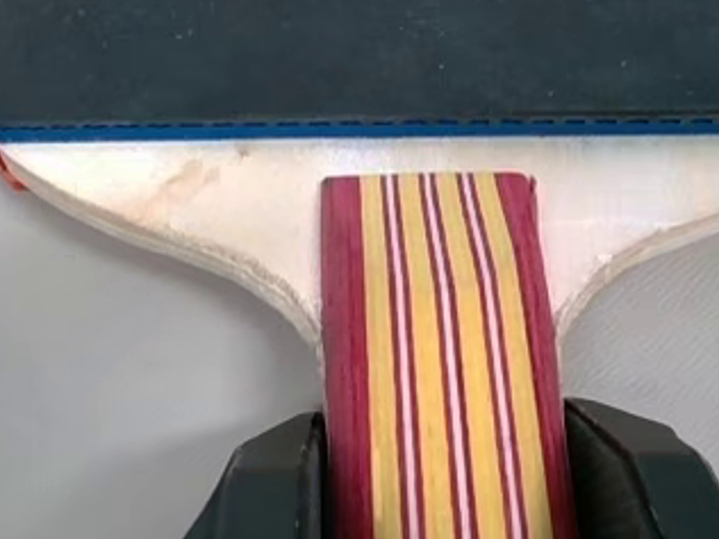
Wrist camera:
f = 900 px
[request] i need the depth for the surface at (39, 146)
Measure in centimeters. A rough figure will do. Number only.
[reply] 11
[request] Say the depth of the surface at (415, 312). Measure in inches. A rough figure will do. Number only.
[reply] 4
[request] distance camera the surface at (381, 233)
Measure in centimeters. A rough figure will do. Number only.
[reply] 10
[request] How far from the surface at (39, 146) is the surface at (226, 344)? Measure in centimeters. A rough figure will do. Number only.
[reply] 3
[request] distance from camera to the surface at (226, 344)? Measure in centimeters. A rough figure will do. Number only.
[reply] 12
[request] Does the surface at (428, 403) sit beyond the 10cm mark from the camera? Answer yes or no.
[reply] no
